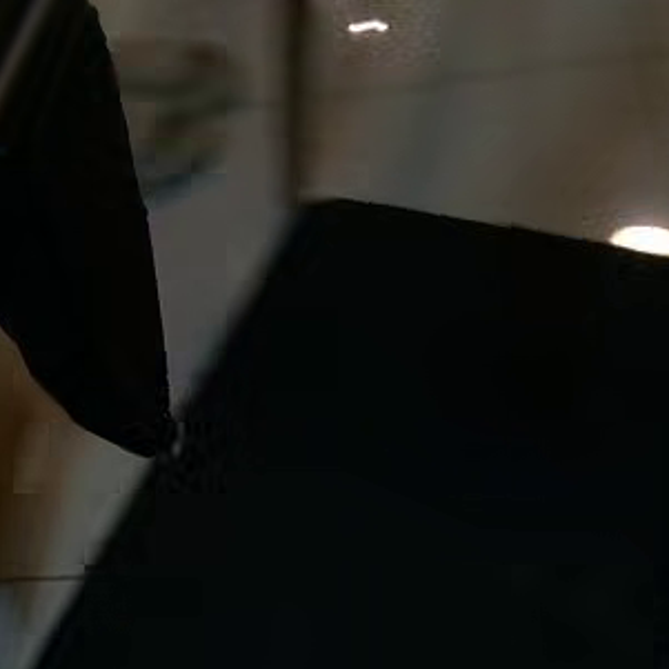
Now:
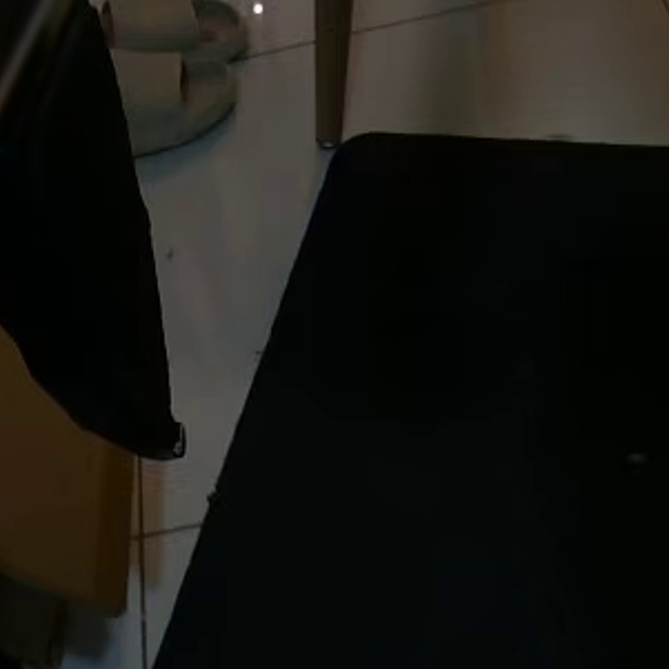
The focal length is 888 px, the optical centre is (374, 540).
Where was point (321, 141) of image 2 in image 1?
[282, 201]
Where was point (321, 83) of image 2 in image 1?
[288, 145]
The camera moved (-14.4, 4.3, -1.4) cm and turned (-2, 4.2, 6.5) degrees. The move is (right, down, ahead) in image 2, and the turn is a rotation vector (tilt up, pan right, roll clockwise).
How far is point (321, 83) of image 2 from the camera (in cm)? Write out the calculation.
Match in image 1: (288, 145)
Lens distortion: small
Without the rotation = (288, 145) rotated by (2, -4.2, -6.5) degrees = (172, 119)
Shift in x = 172 - 321 = -149 px
Pixels from centre = 172 - 374 = -202 px
Depth = (focal length * move right - pixels from centre * move ahead) / shift = (888 * (-14.4) - (-202) * (-1.4)) / (-149) = (-12787.2 - 282.8) / (-149) = -13070 / (-149) = 87.7 cm
